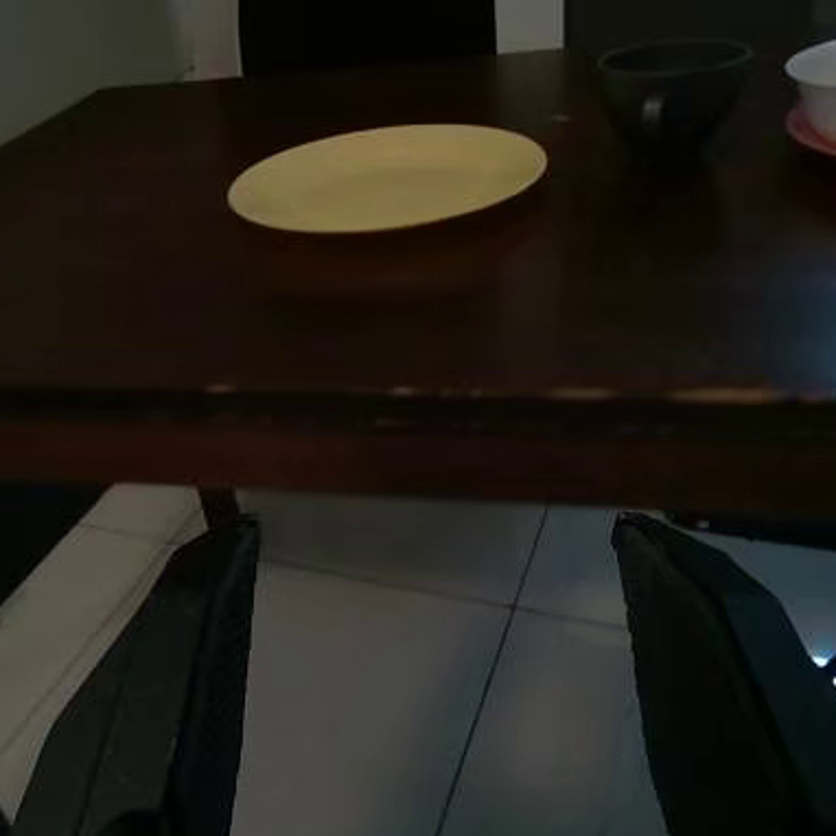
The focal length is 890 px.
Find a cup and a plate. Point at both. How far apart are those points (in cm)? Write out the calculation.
Cup: at (670, 90), depth ≈ 52.2 cm
Plate: at (388, 178), depth ≈ 61.5 cm
Difference across the image ≈ 16.3 cm
Depth difference = 61.5 - 52.2 = 9.3 cm
Total distance = √(difference across the image² + depth difference²) = √(16.3² + 9.3²) = 18.8 cm
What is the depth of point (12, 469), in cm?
44.4
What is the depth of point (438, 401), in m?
0.359
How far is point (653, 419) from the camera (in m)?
0.342
